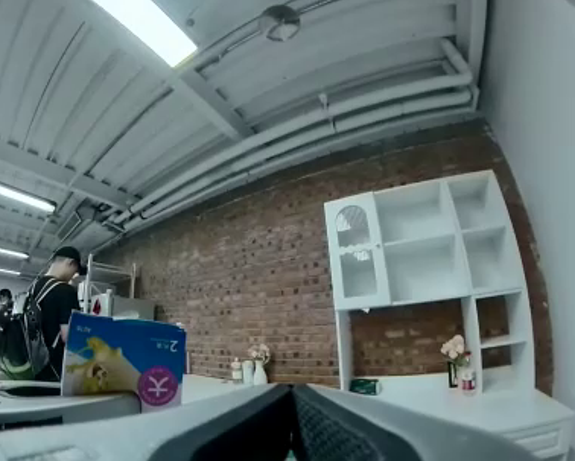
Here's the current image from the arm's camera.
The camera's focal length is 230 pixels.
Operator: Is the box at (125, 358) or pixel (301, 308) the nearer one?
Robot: The box at (125, 358) is nearer the lens.
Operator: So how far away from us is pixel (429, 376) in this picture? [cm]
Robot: 101.8 cm.
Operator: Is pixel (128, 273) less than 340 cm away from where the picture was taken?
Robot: Yep
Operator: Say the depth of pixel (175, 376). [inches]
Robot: That's 5.6 in.
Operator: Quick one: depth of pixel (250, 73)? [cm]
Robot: 158.9 cm.
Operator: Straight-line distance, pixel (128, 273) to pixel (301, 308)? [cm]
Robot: Approximately 229.5 cm.
